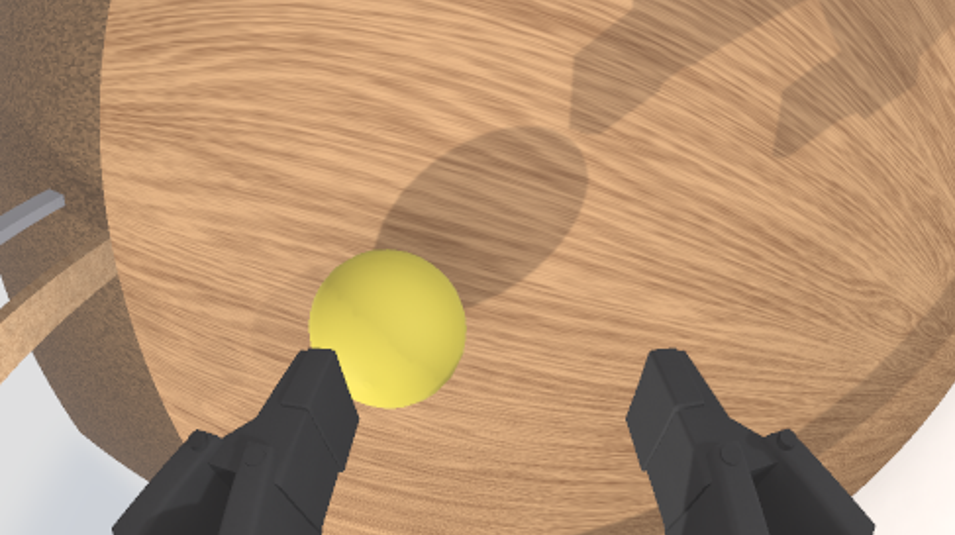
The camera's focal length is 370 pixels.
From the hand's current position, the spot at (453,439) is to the left.
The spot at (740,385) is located nineteen centimetres from the end effector's fingertips.
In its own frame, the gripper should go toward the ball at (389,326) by three centimetres left and one centimetre up.
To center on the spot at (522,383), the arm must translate right.
